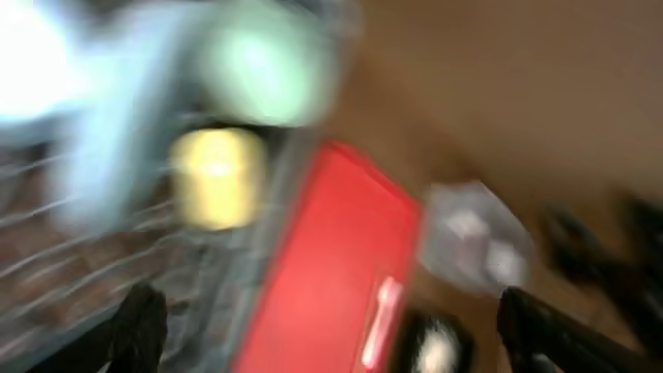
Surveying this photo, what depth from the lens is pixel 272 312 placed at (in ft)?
1.513

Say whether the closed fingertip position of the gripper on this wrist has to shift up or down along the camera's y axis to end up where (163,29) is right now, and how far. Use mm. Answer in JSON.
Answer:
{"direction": "up", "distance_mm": 121}

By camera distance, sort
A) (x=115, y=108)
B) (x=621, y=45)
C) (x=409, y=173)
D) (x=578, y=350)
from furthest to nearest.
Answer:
(x=409, y=173)
(x=621, y=45)
(x=115, y=108)
(x=578, y=350)

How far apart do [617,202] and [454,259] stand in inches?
16.14

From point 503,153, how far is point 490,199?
0.383ft

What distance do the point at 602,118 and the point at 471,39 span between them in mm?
274

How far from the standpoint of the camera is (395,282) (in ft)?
2.087

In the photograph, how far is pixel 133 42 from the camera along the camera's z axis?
171 mm

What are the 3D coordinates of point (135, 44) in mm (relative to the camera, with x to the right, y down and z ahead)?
(-101, -74, 171)

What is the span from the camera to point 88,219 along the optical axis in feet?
0.655

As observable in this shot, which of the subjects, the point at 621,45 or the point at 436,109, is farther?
the point at 436,109

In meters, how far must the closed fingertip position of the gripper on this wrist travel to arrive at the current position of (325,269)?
0.437

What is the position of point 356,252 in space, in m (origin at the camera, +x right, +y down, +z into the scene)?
(0.044, 0.107, 0.567)

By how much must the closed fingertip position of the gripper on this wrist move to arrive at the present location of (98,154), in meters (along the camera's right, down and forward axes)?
(-0.118, -0.051, 0.077)

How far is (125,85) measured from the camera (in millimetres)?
170

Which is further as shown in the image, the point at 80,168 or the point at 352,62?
the point at 352,62

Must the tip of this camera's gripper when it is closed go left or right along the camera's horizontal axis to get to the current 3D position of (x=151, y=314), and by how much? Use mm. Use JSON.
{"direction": "left", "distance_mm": 46}

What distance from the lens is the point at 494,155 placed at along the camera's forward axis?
79.0cm

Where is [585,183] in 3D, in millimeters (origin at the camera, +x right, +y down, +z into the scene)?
(584, -11, 762)

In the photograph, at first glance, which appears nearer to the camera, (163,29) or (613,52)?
(163,29)

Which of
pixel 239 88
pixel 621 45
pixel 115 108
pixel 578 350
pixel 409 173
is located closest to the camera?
pixel 578 350

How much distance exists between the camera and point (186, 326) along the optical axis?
1.218 feet

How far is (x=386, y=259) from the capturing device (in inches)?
24.35

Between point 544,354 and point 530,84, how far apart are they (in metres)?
0.603

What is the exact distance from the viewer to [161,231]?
0.357m

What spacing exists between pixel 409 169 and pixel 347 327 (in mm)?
315

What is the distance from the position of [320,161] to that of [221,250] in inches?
8.02
